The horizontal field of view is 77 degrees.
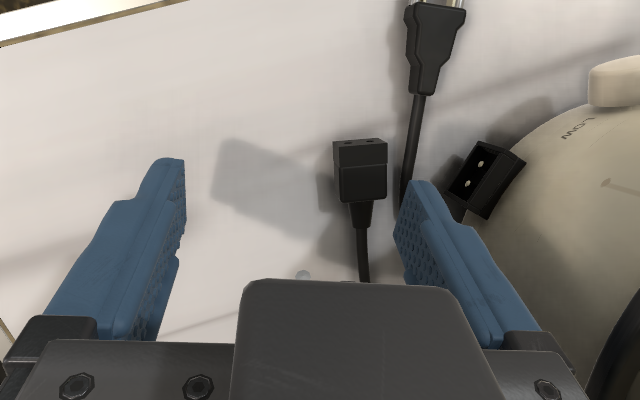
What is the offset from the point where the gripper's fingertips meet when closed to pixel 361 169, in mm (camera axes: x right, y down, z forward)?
(27, -13, 17)

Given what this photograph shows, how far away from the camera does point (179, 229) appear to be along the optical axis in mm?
145

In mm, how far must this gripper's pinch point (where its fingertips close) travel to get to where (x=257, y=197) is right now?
35

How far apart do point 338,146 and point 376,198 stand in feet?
0.097

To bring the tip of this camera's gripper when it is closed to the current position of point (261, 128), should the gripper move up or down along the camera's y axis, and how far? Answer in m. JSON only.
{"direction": "up", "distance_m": 0.032}

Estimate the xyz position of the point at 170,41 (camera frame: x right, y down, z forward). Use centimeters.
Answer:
(-6.0, -6.4, 16.2)

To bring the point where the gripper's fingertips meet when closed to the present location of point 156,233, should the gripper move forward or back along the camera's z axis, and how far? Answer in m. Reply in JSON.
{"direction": "back", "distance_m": 0.049}

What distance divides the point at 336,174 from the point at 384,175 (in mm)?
21

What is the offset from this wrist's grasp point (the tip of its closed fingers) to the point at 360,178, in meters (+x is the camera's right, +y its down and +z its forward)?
(0.027, -0.009, 0.018)

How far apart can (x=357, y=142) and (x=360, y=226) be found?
39mm

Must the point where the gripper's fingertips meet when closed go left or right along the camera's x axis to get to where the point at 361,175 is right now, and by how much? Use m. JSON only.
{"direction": "right", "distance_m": 0.027}

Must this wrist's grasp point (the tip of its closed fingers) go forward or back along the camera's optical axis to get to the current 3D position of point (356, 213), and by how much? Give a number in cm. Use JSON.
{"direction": "forward", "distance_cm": 2.6}

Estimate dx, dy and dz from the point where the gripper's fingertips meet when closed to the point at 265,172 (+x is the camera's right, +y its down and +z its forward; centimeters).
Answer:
(-1.6, -1.3, 2.6)

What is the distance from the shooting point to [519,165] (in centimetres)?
16.6

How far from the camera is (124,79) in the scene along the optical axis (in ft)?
0.537

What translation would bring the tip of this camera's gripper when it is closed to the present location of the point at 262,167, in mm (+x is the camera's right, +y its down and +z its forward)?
(-17, -15, 25)

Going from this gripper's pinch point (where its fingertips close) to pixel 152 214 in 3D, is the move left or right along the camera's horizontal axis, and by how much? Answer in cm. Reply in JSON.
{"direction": "left", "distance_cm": 3.9}

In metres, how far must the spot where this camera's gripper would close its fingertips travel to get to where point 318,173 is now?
0.034

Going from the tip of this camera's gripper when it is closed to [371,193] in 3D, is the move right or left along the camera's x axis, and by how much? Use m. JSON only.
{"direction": "right", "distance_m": 0.032}

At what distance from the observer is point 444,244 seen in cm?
12.3
